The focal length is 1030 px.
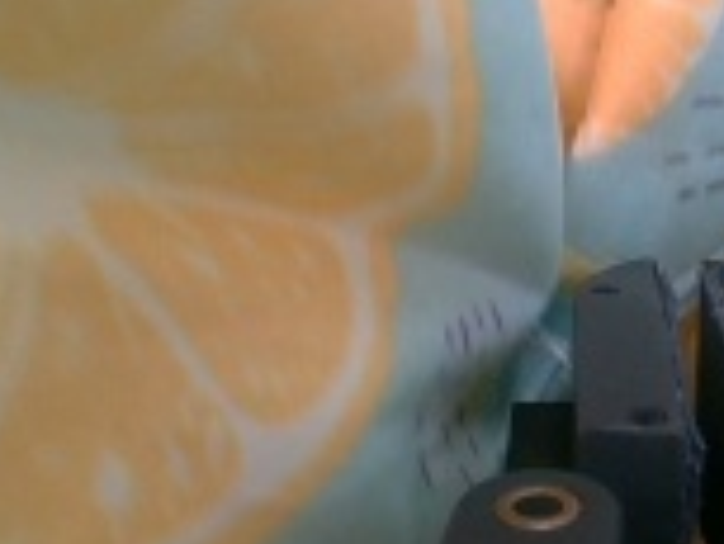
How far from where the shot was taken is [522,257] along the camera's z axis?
0.375 feet

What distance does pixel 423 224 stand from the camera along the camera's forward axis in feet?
0.354

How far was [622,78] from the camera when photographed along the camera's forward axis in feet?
0.389

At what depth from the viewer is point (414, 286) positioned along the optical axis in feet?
0.351

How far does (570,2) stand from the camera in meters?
0.126

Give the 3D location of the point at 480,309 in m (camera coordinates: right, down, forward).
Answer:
(0.013, 0.004, 0.111)

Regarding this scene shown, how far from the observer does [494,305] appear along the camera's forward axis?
0.369 ft

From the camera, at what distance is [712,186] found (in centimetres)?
13.0

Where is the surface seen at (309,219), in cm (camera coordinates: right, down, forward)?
(-0.5, -0.5, 10.4)

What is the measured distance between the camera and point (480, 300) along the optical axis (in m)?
0.112

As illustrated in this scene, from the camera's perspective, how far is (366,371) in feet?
0.339
